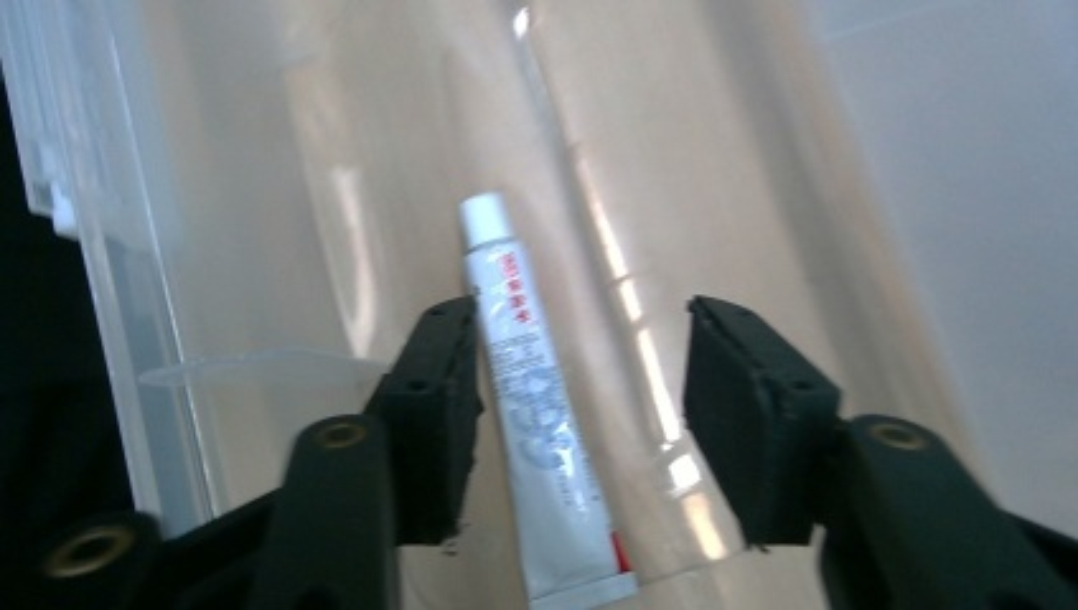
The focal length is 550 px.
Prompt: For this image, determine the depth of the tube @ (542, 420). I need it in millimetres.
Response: 155 mm

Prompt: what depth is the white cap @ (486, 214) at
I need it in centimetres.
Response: 17.7 cm

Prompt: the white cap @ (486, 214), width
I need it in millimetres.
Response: 14 mm

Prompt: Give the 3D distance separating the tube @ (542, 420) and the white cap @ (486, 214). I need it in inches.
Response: 2.7 in

